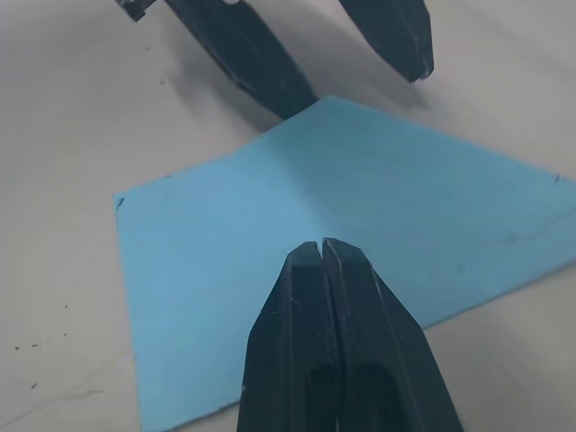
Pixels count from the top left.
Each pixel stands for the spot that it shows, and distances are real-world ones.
How far are point [443, 307] and point [287, 269] from each other? No need to be exact.
Looks like 0.04 m.
Quick one: how much further out is point [351, 206] than point [443, 307]? No need to be exact.
It's 0.02 m deeper.
camera to point [512, 158] distance pls
No need to be exact.
Approximately 0.11 m.
does point [508, 293] sit further than 0.2 m away from the lens
(yes/no)
no
How much extra depth does point [313, 134] have over point [182, 384]? No need to be exact.
By about 0.04 m.
Checking: how far is point [287, 269] from my camera right now? No need to be exact.
It's 0.08 m away.
Please compute the straight-line distance between point [182, 384] and point [351, 206]. No need to be exact.
I get 0.07 m.
What is the direct line distance between point [512, 158] and point [508, 293]? No need to be exact.
Around 0.05 m, point to point.
